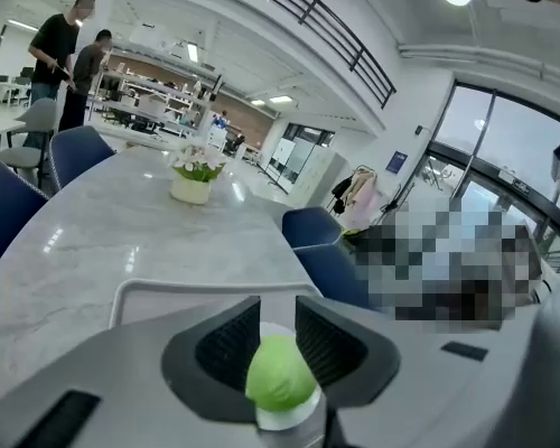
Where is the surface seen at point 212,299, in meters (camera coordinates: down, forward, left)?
(0.130, 0.266, 0.115)

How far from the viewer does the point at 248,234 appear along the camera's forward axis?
1.727 feet

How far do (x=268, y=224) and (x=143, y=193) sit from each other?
17.39 inches

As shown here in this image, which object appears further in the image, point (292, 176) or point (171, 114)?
point (292, 176)

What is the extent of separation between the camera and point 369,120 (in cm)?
294.5

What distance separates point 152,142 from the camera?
215.6 cm

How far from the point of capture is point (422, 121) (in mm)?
2443

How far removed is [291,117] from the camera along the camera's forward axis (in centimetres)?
560.6

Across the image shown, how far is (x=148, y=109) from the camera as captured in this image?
5.179 feet

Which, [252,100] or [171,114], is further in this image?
[252,100]

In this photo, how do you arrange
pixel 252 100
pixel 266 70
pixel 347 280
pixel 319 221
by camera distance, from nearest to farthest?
pixel 347 280 < pixel 319 221 < pixel 266 70 < pixel 252 100

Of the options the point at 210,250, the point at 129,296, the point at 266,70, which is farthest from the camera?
the point at 266,70

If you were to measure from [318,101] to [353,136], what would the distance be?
4.032 ft

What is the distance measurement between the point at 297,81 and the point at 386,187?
275.7 cm

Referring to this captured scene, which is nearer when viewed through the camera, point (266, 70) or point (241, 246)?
point (241, 246)

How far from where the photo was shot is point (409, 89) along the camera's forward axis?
260.6cm

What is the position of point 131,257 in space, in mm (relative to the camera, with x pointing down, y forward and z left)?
(65, 258, 280)

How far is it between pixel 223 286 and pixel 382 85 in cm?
465.6

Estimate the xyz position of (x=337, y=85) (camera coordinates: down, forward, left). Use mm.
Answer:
(-2352, 2313, -989)

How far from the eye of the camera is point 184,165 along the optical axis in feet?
1.377

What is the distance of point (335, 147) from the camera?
4.236 m

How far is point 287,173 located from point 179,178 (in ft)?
17.375

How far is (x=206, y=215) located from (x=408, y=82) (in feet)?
16.307
